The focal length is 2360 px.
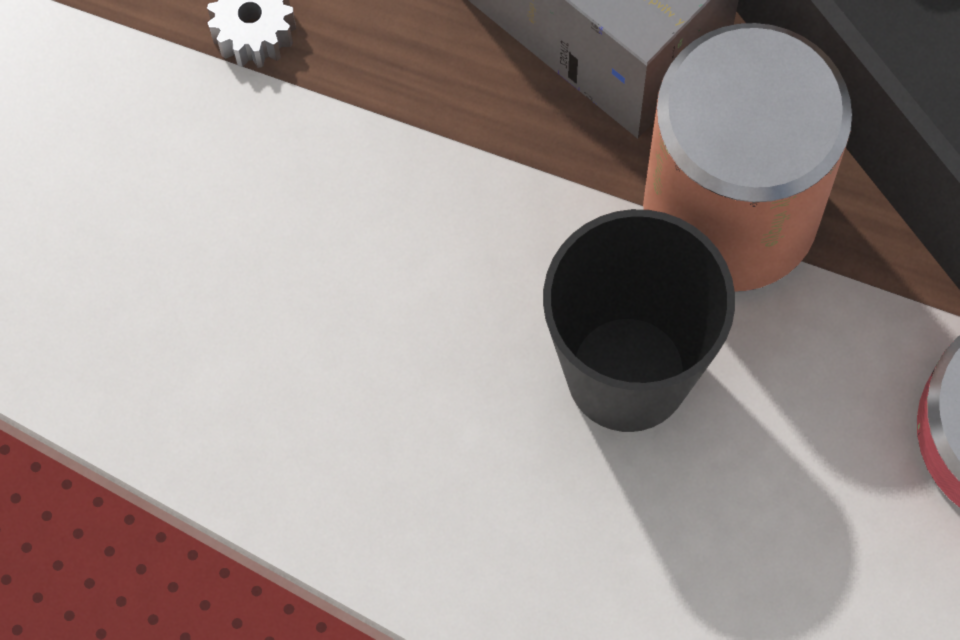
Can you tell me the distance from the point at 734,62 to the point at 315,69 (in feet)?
0.684

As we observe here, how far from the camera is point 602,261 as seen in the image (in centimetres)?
92.9

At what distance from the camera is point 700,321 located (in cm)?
93.6

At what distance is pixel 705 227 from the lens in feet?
3.033

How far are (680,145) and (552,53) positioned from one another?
133 millimetres

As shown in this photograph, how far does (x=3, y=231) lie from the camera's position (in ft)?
3.288

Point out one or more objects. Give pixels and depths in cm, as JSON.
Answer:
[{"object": "gear", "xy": [252, 35], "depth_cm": 101.1}, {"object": "can", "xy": [749, 145], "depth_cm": 89.1}]

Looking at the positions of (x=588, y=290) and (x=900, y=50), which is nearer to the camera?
(x=588, y=290)

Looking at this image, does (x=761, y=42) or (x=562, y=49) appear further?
(x=562, y=49)

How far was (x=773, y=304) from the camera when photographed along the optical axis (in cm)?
98.7

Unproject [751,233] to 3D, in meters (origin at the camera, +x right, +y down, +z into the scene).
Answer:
(0.106, -0.034, 0.920)

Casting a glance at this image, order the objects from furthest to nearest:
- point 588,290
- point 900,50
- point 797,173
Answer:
point 900,50, point 588,290, point 797,173

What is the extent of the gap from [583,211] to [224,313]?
15.7 centimetres

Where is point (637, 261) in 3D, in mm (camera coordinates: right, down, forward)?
(62, -23, 934)

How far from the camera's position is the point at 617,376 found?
3.194 feet

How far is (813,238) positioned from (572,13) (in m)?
0.137

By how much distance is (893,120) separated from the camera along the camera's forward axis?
94.5 cm

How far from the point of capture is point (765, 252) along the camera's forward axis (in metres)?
0.942
